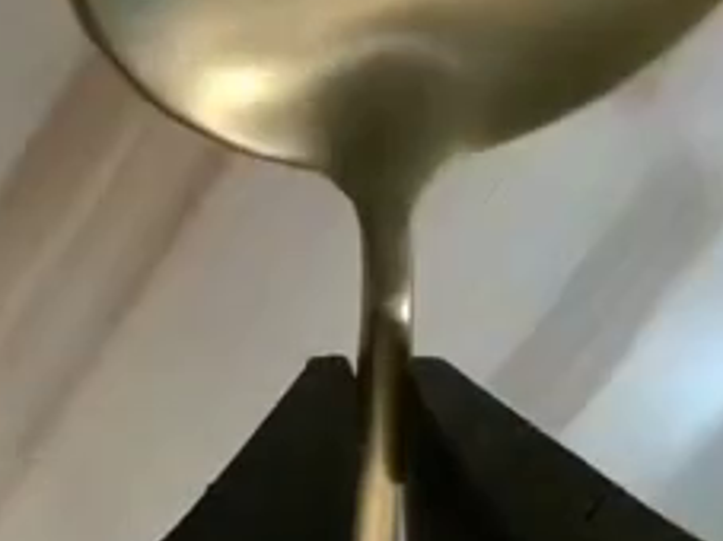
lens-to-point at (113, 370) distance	14.4 cm
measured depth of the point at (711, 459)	19.0 cm
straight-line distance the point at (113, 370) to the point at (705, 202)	9.7 cm
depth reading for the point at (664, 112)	16.1 cm
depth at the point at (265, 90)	10.1 cm
